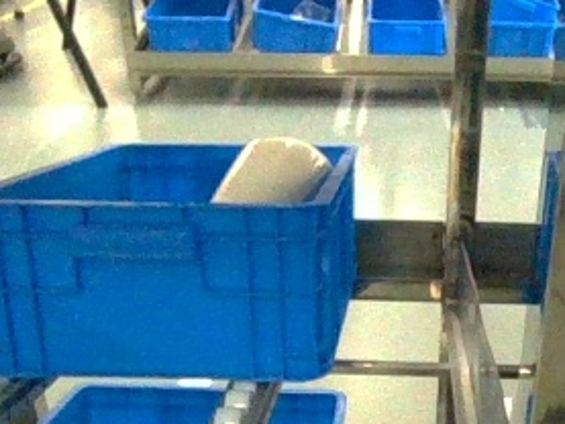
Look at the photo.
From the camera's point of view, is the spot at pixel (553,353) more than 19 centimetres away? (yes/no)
Yes.
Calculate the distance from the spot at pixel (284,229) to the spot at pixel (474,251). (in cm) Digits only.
47.3
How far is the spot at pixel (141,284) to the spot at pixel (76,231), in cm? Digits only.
6.8
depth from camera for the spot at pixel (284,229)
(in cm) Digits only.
69.7
